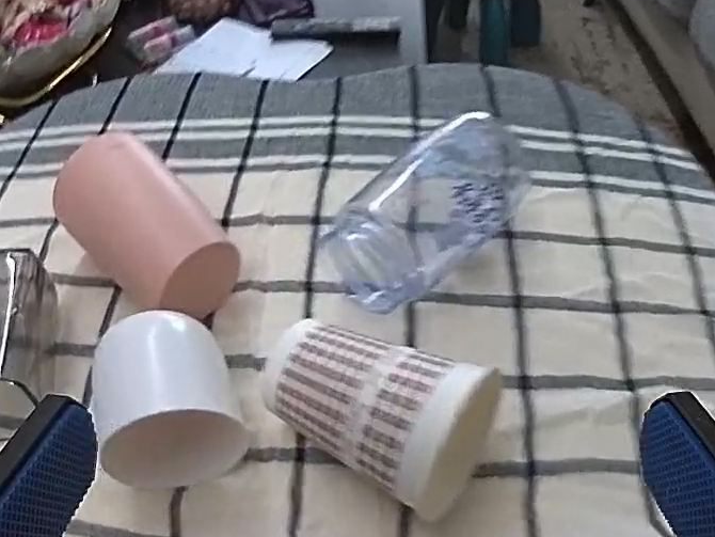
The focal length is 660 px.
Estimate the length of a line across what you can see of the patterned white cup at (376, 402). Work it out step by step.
Real size ≈ 5.6 cm
Opposite edges: (354, 470), (395, 345)
Apparent size = √((395 - 354)² + (470 - 345)²) = 132 px
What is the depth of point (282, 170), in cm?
45.3
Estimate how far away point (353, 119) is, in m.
0.494
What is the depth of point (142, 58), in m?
0.732
